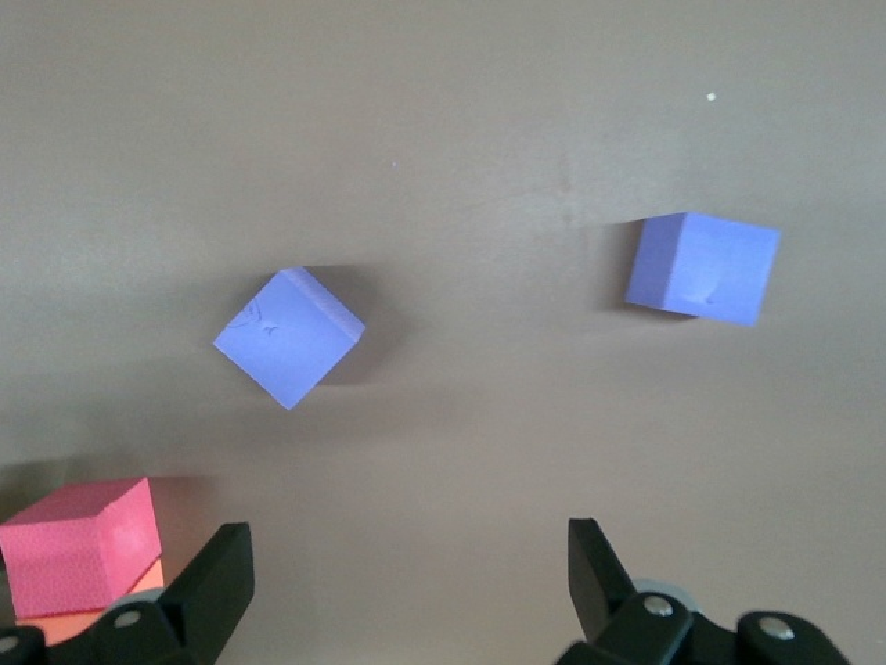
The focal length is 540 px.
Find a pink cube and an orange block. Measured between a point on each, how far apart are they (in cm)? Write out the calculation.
Pink cube: at (78, 547), depth ≈ 32.3 cm
Orange block: at (60, 626), depth ≈ 33.0 cm
Offset across the image ≈ 5.4 cm
Depth offset = 33.0 - 32.3 = 0.7 cm
Total distance = √(offset across the image² + depth offset²) = √(5.4² + 0.7²) = 5.4 cm
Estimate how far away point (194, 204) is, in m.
0.355
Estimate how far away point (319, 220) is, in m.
0.360
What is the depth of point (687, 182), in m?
0.368
